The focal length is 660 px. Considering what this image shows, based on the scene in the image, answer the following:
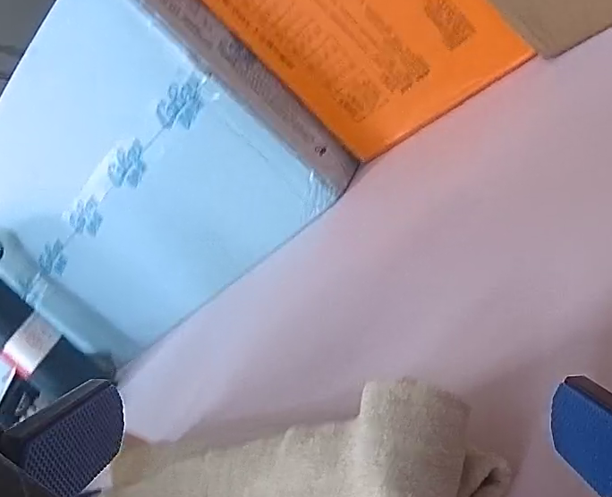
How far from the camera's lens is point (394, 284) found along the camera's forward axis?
315 millimetres

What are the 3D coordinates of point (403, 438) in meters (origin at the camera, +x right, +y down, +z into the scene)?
(0.024, 0.048, 0.163)

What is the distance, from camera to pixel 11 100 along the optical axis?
1.838 feet

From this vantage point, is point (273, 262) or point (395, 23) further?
point (273, 262)

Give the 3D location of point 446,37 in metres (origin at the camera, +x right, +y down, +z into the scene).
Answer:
(0.093, -0.140, 0.422)

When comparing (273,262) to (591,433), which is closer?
(591,433)

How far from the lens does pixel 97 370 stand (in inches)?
26.98

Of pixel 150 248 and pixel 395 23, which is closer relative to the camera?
pixel 395 23

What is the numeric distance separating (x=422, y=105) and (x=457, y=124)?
0.055 m

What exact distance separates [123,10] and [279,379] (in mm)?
311

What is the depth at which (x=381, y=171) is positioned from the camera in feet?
1.603

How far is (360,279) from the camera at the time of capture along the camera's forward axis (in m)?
0.356

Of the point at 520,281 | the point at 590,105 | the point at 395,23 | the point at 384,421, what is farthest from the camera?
the point at 395,23

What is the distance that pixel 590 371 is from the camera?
16.7cm

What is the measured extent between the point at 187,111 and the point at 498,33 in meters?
0.246

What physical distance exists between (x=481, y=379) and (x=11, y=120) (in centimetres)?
52.3

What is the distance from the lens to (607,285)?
7.36 inches

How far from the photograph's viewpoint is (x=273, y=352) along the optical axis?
37.7cm

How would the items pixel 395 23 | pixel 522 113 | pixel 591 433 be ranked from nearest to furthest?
pixel 591 433
pixel 522 113
pixel 395 23

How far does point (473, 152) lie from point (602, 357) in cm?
21.1

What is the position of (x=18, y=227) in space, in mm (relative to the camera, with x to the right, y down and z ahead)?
(-303, -20, 659)

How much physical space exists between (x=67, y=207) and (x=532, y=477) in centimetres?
55.2

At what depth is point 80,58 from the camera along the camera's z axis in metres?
0.513
